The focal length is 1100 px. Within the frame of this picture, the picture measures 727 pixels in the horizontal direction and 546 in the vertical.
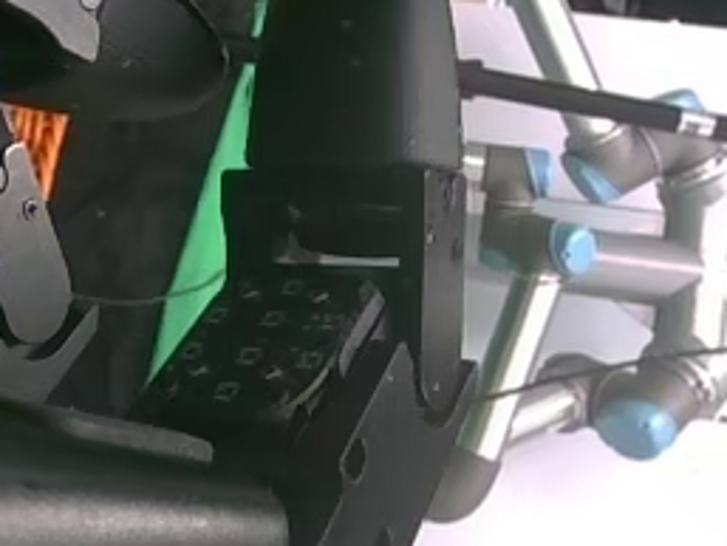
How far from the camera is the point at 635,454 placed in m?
1.665

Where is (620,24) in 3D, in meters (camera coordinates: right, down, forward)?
(0.459, -0.447, 1.987)

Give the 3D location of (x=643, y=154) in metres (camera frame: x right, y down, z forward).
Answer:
(0.431, -0.185, 1.725)

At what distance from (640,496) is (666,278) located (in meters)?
0.410

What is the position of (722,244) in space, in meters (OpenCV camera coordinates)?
(0.555, -0.045, 1.737)

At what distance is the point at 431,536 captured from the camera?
1.909 meters

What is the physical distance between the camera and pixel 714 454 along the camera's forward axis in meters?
1.896

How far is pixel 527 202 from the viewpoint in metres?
1.554

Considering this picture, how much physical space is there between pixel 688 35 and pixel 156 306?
1.386m

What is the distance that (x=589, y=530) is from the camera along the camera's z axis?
1.899m

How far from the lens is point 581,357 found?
1.769m

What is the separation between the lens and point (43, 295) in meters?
0.169

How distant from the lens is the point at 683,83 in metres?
1.976

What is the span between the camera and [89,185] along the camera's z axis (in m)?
0.926
